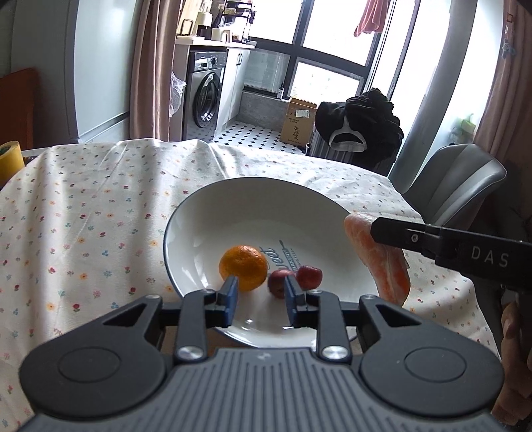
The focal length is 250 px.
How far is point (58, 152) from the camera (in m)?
0.320
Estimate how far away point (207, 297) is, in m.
0.098
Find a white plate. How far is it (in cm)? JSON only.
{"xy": [285, 219], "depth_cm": 28.2}
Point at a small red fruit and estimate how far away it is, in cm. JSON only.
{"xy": [309, 276], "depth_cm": 21.4}
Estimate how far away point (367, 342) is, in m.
0.072
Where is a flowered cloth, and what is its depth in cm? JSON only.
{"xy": [83, 216], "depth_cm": 23.2}
